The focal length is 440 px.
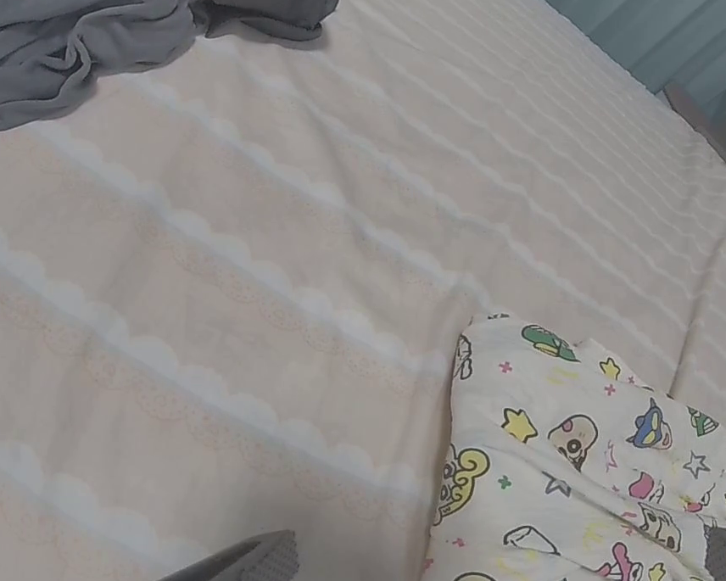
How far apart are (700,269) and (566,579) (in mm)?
573

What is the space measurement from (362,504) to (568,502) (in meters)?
0.115

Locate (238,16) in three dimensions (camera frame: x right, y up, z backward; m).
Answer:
(-0.118, 0.233, -0.357)

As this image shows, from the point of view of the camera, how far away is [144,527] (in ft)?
0.592

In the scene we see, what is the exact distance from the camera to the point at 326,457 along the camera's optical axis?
0.751 feet

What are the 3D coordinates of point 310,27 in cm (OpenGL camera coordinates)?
(-5.8, 23.7, -38.0)

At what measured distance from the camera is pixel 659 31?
1.170 metres

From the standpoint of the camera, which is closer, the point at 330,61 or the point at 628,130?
the point at 330,61

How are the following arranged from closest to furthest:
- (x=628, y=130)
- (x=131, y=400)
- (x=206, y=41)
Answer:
(x=131, y=400) < (x=206, y=41) < (x=628, y=130)

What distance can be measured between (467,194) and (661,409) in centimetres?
25.1

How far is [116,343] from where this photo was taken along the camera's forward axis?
8.60 inches

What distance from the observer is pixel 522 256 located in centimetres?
37.7

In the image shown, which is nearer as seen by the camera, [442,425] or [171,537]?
[171,537]

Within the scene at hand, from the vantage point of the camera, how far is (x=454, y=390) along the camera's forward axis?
9.90 inches

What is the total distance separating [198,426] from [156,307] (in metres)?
0.067

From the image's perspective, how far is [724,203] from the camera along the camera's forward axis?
70.2 cm

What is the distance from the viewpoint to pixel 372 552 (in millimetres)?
208

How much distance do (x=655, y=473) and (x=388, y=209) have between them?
304mm

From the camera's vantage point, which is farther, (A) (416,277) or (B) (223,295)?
(A) (416,277)

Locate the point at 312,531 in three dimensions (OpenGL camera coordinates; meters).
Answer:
(-0.030, -0.117, -0.205)

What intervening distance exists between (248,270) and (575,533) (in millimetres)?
241

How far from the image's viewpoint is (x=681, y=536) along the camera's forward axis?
223mm

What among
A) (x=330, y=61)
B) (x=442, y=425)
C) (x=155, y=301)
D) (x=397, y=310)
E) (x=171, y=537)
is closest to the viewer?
(x=171, y=537)
